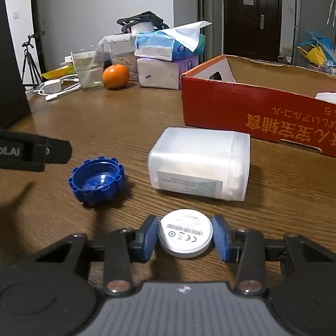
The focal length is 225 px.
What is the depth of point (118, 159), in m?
0.25
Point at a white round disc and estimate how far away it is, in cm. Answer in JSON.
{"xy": [185, 233], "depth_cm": 13.9}
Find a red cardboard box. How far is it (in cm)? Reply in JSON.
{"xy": [275, 122], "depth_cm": 24.9}
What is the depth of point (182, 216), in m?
0.15
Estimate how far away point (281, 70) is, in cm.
39.5
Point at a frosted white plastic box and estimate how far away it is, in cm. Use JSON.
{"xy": [200, 164], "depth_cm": 17.5}
